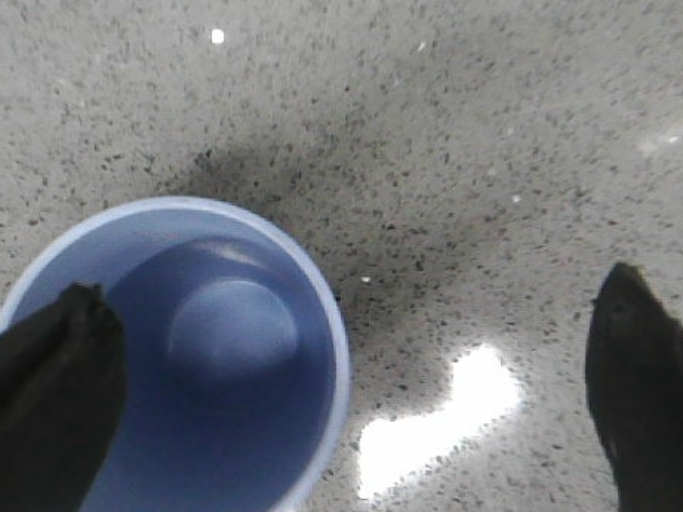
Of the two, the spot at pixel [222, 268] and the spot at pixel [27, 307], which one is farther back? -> I'd go with the spot at pixel [222, 268].
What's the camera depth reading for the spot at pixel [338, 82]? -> Depth: 11.0 inches.
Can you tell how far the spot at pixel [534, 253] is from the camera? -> The camera is 10.8 inches from the spot at pixel [534, 253].
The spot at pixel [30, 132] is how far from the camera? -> Somewhere near 10.9 inches.
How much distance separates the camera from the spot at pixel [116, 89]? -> It's 11.0 inches away.
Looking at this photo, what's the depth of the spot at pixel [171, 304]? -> It's about 10.5 inches away.
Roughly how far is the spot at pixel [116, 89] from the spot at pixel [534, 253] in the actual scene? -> About 6.8 inches apart.
